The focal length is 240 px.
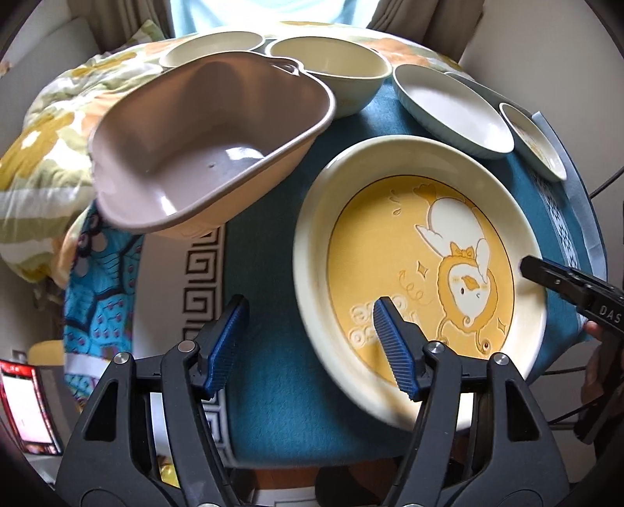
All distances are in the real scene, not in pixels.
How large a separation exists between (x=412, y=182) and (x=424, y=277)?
0.268 feet

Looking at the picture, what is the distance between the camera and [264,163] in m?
0.101

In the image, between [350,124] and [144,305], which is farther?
[350,124]

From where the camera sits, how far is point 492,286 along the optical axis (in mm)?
152

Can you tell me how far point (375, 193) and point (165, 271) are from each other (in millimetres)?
167

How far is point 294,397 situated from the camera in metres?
0.123

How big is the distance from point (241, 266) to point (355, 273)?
0.076 m

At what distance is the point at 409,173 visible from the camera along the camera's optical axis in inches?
7.34

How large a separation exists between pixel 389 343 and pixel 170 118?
0.234 m

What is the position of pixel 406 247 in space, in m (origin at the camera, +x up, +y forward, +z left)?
(-0.002, 0.163, -0.068)

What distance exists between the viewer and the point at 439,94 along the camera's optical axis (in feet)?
0.888

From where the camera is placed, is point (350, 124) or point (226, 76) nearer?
point (226, 76)

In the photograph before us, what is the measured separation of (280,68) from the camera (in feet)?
0.486

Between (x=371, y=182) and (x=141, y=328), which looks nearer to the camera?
(x=141, y=328)

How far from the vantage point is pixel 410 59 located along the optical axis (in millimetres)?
723

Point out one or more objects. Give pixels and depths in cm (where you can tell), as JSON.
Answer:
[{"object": "cream bowl", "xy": [331, 74]}, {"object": "brown bowl", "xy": [202, 156], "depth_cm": 18.5}, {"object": "yellow duck plate", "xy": [421, 250], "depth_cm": 16.3}]

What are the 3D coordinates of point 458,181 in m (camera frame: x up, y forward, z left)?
(0.057, 0.183, -0.133)

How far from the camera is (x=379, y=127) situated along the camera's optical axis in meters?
0.229
